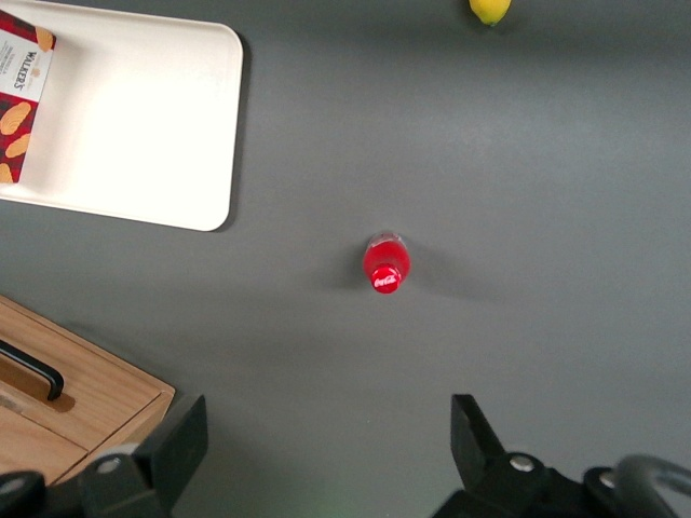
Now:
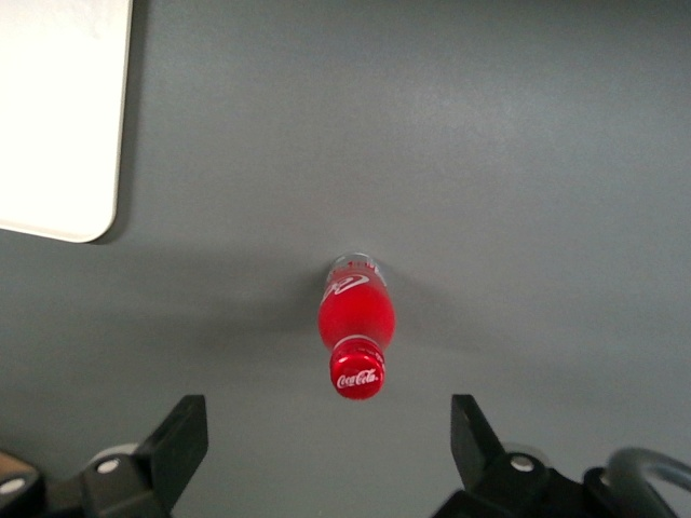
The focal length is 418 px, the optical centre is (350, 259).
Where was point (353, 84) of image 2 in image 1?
[380, 120]
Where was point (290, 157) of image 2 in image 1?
[341, 169]
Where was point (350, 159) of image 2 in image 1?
[380, 168]
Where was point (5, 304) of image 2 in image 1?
[159, 274]
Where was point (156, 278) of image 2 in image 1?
[254, 253]
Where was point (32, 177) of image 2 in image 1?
[179, 190]
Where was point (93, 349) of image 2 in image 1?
[213, 302]
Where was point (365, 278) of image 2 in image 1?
[391, 239]
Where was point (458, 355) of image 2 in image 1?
[460, 301]
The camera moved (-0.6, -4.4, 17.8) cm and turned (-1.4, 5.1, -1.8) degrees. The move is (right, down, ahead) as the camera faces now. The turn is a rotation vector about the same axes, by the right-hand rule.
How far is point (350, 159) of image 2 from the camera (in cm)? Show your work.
Same point in image 1: (380, 168)
Lens distortion: small
With the camera's turn undone = (380, 168) rotated by (1.4, -5.1, 1.8) degrees = (346, 158)
Shift in x = 346 - 350 = -4 px, too small to triangulate
Estimated depth ~ 35.4 cm
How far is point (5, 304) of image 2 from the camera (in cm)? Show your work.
Same point in image 1: (159, 274)
Lens distortion: small
With the camera's turn undone = (159, 274) rotated by (1.4, -5.1, 1.8) degrees = (112, 257)
Shift in x = 112 - 5 = 107 px
Pixels from centre = 112 - 350 = -238 px
Depth = (focal length * move right - pixels from centre * move ahead) / shift = (418 * (-0.6) - (-238) * 17.8) / 107 = (-250.8 - (-4236.4)) / 107 = 3985.6 / 107 = 37.2 cm
